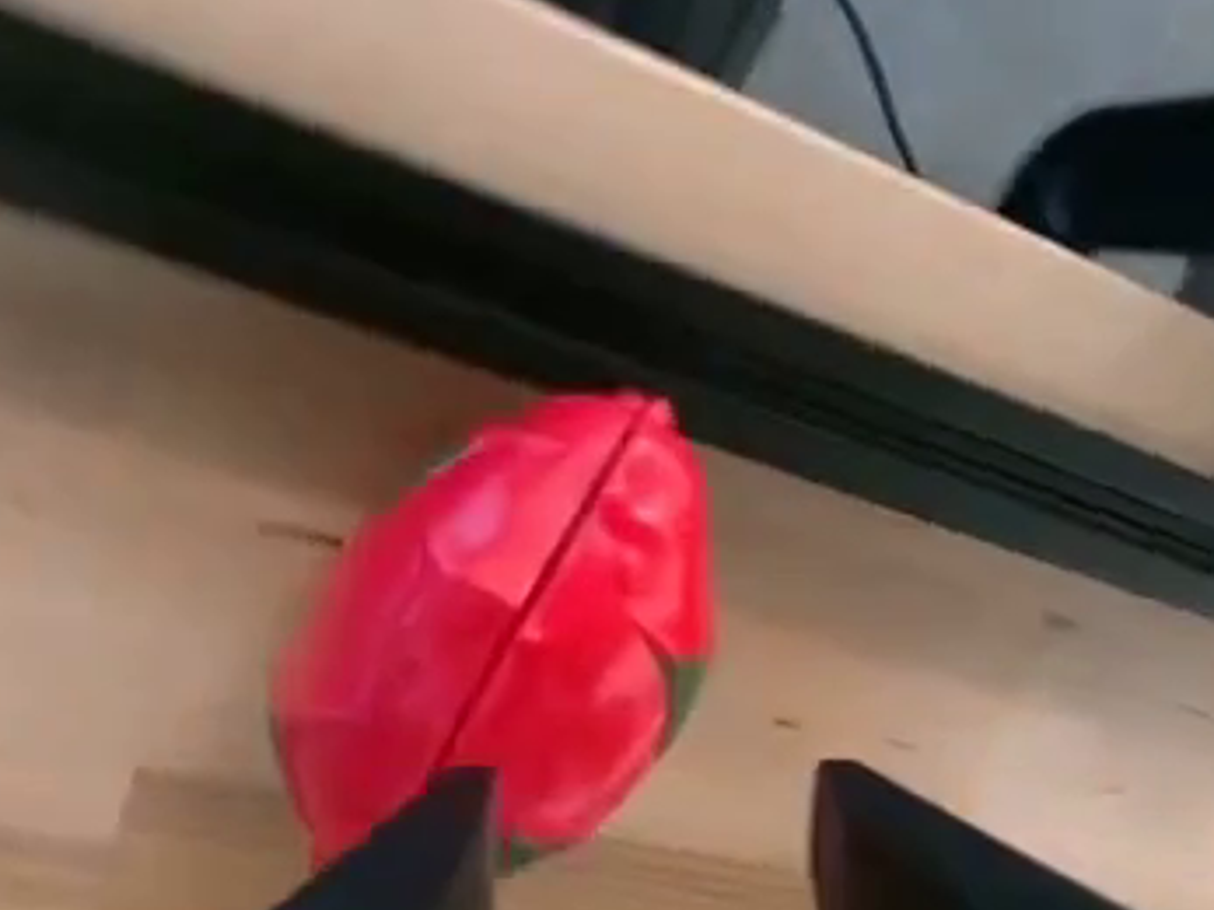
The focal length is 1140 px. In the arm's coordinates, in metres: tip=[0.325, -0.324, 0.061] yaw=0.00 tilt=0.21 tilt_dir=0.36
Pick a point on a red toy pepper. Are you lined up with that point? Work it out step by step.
Red toy pepper: at (505, 642)
Spot straight below the gripper: (646, 772)
Gap right in the picture: about -0.015 m
Gap up in the picture: about 0.016 m
Picture right, in the arm's axes = (cos(yaw), sin(yaw)) = (cos(0.00), sin(0.00)) = (1.000, 0.000)
Picture up, in the arm's axes = (-sin(yaw), cos(yaw)) = (0.000, 1.000)
Move = gap right * picture right + gap up * picture up = -0.015 * (1.000, 0.000) + 0.016 * (0.000, 1.000) = (-0.015, 0.016) m
Goal = tip + move = (0.325, -0.324) + (-0.015, 0.016) = (0.310, -0.308) m
Length of the move = sqrt((-0.015)^2 + 0.016^2) = 0.022 m
Lined up (within 0.02 m)? 0.022 >= 0.02, so no
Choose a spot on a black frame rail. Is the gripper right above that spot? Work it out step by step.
Black frame rail: at (411, 232)
Spot straight below the gripper: (646, 772)
Gap right in the picture: about -0.021 m
Gap up in the picture: about 0.053 m
Picture right, in the arm's axes = (cos(yaw), sin(yaw)) = (cos(0.00), sin(0.00)) = (1.000, 0.000)
Picture up, in the arm's axes = (-sin(yaw), cos(yaw)) = (0.000, 1.000)
Move = gap right * picture right + gap up * picture up = -0.021 * (1.000, 0.000) + 0.053 * (0.000, 1.000) = (-0.021, 0.053) m
Goal = tip + move = (0.325, -0.324) + (-0.021, 0.053) = (0.304, -0.271) m
Length of the move = sqrt((-0.021)^2 + 0.053^2) = 0.057 m
Lined up (within 0.02 m)? 0.057 >= 0.02, so no
